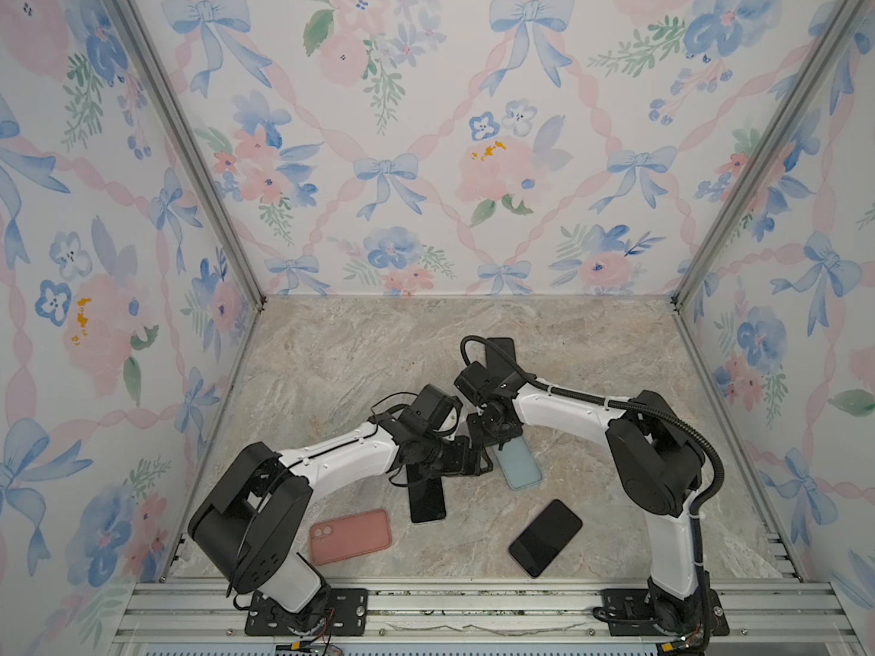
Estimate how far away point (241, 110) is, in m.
0.877
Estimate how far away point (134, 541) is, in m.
0.772
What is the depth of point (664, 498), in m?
0.515
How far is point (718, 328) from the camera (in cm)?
111.1
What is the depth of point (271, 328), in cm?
116.8
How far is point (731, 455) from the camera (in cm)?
96.6
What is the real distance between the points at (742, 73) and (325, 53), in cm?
77.7
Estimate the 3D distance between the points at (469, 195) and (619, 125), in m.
0.341
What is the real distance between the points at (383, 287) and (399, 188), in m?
0.311
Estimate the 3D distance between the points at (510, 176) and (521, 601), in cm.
85.8
